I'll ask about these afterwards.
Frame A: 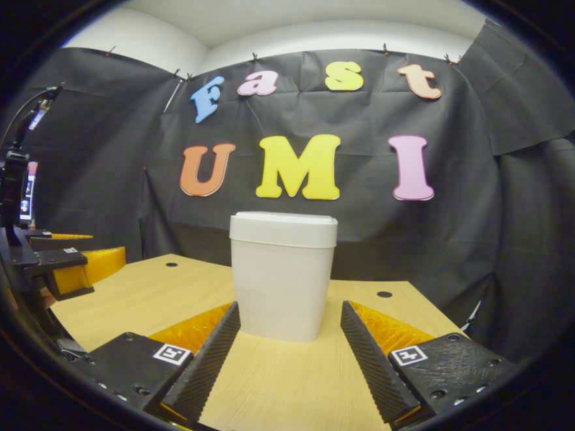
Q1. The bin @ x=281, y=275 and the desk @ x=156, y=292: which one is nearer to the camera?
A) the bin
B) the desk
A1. A

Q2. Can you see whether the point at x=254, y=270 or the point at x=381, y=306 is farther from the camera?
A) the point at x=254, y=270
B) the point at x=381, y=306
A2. B

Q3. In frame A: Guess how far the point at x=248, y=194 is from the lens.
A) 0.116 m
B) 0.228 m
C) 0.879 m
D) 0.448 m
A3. C

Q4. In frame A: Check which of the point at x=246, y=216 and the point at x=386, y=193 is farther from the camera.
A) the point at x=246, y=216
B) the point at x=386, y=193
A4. B

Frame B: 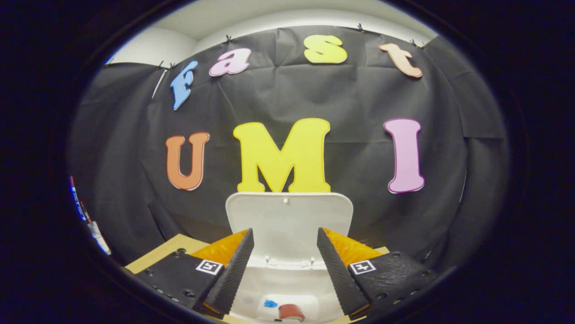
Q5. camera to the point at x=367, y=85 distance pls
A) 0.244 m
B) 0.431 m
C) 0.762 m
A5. B

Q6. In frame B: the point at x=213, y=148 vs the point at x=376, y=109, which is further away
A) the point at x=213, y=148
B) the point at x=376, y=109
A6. A

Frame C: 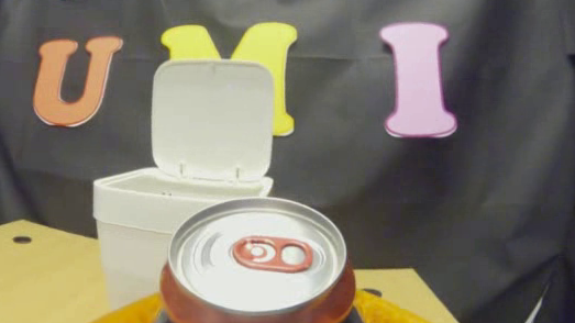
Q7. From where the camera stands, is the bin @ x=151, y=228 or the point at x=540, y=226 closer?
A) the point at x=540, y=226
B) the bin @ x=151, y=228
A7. B

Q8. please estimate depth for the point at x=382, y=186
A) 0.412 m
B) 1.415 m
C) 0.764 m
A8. C

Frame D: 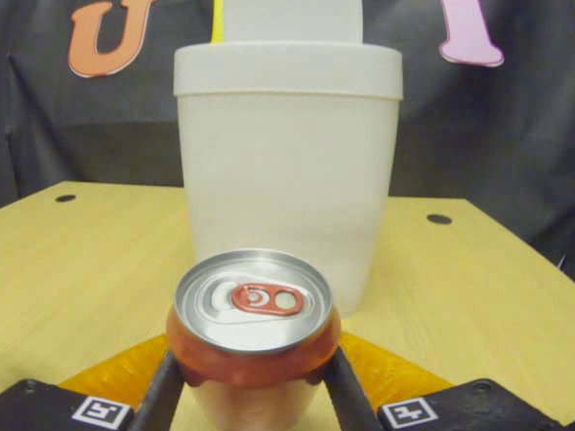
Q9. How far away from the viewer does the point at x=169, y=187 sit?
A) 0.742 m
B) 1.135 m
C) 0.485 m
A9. A

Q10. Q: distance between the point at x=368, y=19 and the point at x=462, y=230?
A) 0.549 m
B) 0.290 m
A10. A

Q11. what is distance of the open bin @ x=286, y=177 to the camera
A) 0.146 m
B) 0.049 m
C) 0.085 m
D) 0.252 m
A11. D

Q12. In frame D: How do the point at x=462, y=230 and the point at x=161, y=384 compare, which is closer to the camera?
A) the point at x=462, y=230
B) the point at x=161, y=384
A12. B

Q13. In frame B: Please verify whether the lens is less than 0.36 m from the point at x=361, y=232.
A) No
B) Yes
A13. A

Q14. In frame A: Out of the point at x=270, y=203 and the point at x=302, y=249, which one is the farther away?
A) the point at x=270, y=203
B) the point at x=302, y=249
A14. A

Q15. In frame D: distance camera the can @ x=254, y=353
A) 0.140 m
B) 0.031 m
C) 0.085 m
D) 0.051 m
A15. C

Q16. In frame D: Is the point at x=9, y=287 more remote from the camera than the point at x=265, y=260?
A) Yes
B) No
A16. A

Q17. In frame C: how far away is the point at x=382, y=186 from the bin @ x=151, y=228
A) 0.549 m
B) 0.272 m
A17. A

